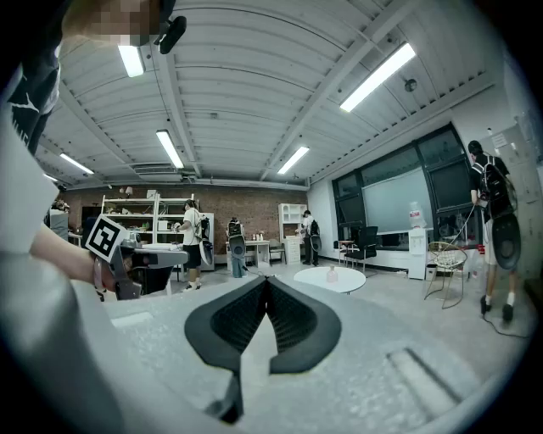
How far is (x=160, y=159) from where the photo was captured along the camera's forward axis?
100.69 inches

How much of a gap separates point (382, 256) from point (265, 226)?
10.681 ft

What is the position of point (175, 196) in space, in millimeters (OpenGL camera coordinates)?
(-2850, 515, -3364)

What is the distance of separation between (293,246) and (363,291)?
7.371 feet

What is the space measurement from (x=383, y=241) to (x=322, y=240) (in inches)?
73.13

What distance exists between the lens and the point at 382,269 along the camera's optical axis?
83.08 inches

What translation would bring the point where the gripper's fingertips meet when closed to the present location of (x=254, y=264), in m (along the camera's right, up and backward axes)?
(-0.450, -1.456, -3.536)

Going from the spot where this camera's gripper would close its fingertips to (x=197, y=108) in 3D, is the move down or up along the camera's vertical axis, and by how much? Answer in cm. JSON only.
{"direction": "up", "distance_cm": 167.6}

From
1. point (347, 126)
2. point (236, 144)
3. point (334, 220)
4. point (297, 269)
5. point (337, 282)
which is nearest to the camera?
point (337, 282)

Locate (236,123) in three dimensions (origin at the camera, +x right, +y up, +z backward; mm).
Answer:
(-580, 1574, -1943)

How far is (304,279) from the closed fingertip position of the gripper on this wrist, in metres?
0.878

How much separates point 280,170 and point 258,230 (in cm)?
196.4

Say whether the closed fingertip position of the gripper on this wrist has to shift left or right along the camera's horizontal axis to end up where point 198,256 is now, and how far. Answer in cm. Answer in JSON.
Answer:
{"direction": "left", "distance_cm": 113.6}

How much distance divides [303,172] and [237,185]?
215.2cm

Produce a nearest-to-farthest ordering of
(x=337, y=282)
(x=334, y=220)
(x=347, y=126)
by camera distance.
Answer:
1. (x=337, y=282)
2. (x=347, y=126)
3. (x=334, y=220)

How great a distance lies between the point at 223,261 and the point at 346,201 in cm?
405.1

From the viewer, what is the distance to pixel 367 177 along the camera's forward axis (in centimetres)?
280.5

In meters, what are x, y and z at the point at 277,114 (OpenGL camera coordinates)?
(0.123, 1.631, -1.800)

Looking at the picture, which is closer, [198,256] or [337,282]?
[337,282]

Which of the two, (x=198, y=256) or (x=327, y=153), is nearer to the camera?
(x=198, y=256)

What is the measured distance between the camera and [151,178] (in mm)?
2865

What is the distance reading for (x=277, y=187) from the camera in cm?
420.5

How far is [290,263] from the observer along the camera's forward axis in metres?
3.539

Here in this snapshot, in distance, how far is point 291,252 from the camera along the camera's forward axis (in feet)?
11.774

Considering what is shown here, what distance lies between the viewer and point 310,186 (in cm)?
461.7

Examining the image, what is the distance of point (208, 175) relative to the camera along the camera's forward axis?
12.513ft
